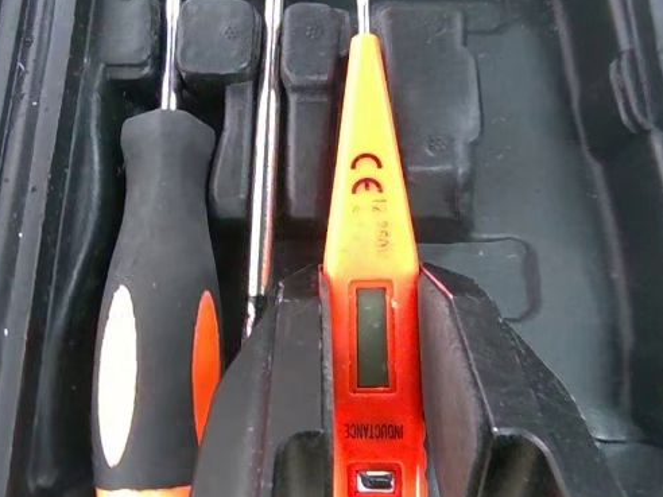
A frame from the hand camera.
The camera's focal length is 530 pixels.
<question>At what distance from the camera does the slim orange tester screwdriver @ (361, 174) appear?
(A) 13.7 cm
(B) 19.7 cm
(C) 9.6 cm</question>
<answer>C</answer>
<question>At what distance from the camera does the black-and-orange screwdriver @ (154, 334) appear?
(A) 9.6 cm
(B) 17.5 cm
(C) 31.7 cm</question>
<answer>A</answer>
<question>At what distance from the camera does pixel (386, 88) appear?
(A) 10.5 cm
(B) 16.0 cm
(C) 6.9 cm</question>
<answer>A</answer>
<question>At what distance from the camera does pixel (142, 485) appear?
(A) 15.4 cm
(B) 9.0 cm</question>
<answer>B</answer>
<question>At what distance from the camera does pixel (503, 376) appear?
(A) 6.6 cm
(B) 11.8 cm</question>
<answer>A</answer>
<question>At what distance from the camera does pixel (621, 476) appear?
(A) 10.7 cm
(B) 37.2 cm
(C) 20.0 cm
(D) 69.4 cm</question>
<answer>A</answer>
